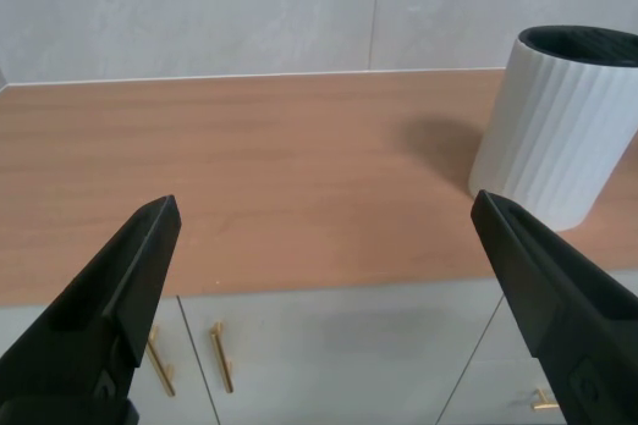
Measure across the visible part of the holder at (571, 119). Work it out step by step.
Physical size ≈ 14.1 cm
Opposite edges: (501, 88), (627, 145)
Size in pixels = √((627 − 501)² + (145 − 88)²) = 138 px
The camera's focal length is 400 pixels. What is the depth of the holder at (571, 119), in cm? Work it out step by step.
Distance from the camera = focal length × physical size / size in pixels = 400 × 14.1 / 138 = 40.9 cm
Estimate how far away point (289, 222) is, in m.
0.494
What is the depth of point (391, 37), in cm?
85.3
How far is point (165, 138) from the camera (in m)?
0.656
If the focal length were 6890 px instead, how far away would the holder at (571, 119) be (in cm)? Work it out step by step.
Distance from the camera = focal length × physical size / size in pixels = 6890 × 14.1 / 138 = 704.0 cm
